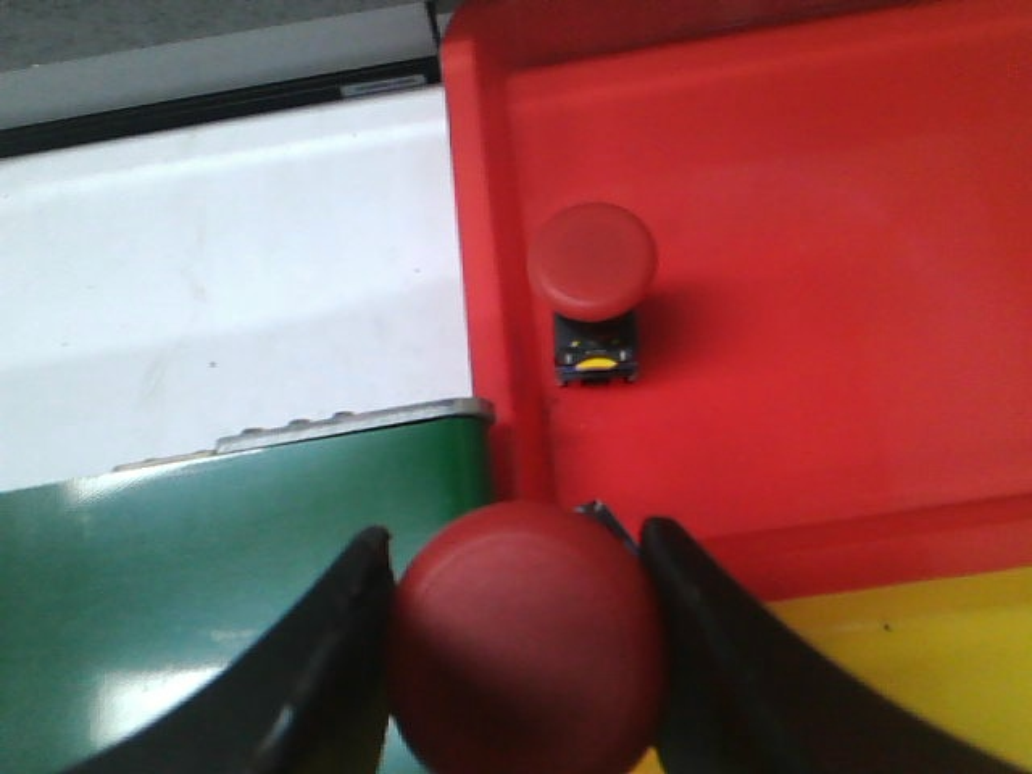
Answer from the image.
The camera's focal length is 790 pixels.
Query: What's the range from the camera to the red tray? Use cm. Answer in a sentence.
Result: I'd estimate 32.2 centimeters.
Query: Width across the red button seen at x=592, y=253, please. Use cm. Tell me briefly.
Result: Probably around 3.8 centimeters.
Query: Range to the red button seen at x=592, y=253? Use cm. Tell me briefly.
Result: About 23.5 centimeters.
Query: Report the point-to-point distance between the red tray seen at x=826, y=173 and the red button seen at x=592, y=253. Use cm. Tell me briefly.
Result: Somewhere around 14.1 centimeters.
